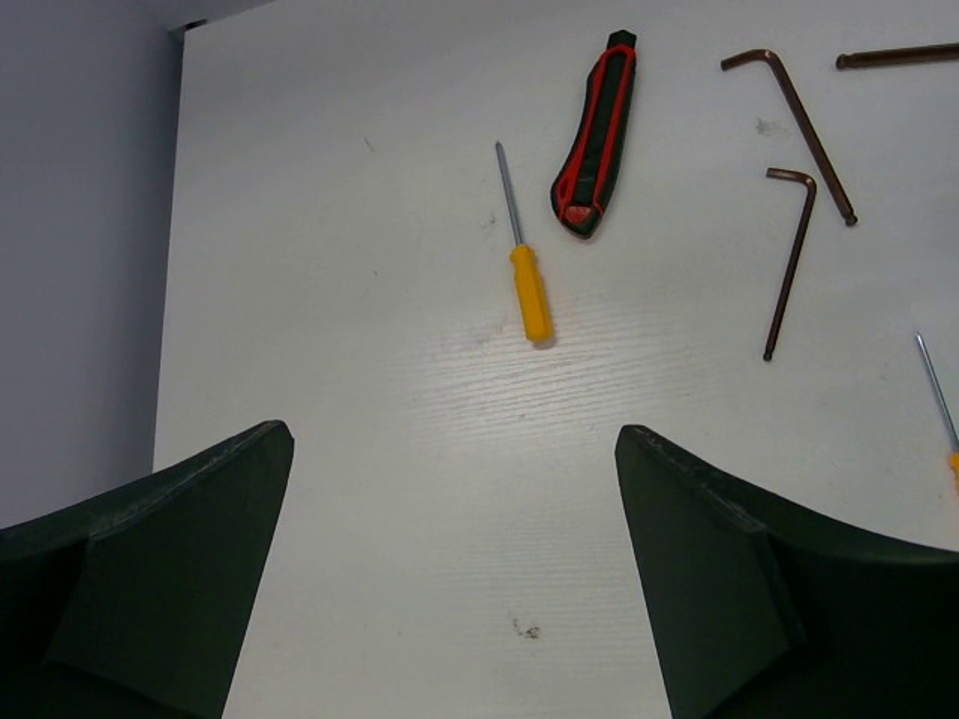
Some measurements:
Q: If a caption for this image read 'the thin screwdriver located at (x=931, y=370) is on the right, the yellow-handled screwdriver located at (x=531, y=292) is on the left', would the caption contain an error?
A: no
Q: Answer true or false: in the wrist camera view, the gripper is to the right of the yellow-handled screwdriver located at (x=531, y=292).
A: false
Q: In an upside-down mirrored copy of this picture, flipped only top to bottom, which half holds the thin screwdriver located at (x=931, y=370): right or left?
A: right
